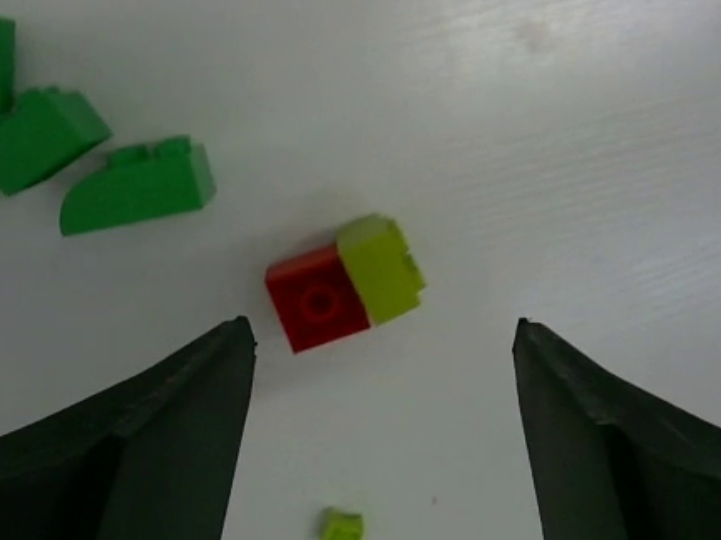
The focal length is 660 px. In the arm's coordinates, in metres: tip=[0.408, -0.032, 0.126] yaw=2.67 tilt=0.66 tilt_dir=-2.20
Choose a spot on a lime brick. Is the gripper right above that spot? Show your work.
Lime brick: at (373, 246)
Spot straight below the gripper: (362, 255)
Error right in the picture ≈ 0.004 m
Error up in the picture ≈ 0.003 m
Picture right, in the arm's axes = (cos(yaw), sin(yaw)) = (cos(2.67), sin(2.67)) = (-0.891, 0.454)
Picture up, in the arm's axes = (-sin(yaw), cos(yaw)) = (-0.454, -0.891)
Move = error right · picture right + error up · picture up = 0.004 · (-0.891, 0.454) + 0.003 · (-0.454, -0.891) = (-0.005, -0.001) m
Goal = tip + move = (0.408, -0.032) + (-0.005, -0.001) = (0.403, -0.033) m
Distance to move = √((-0.005)² + (-0.001)²) = 0.005 m
Lined up (within 0.02 m)? 0.005 < 0.02, so yes
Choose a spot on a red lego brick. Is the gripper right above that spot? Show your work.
Red lego brick: at (322, 311)
Spot straight below the gripper: (362, 255)
Error right in the picture ≈ -0.015 m
Error up in the picture ≈ -0.023 m
Picture right, in the arm's axes = (cos(yaw), sin(yaw)) = (cos(2.67), sin(2.67)) = (-0.891, 0.454)
Picture up, in the arm's axes = (-sin(yaw), cos(yaw)) = (-0.454, -0.891)
Move = error right · picture right + error up · picture up = -0.015 · (-0.891, 0.454) + (-0.023) · (-0.454, -0.891) = (0.024, 0.014) m
Goal = tip + move = (0.408, -0.032) + (0.024, 0.014) = (0.432, -0.018) m
Distance to move = √(0.024² + 0.014²) = 0.028 m
Lined up (within 0.02 m)? 0.028 ≥ 0.02, so no
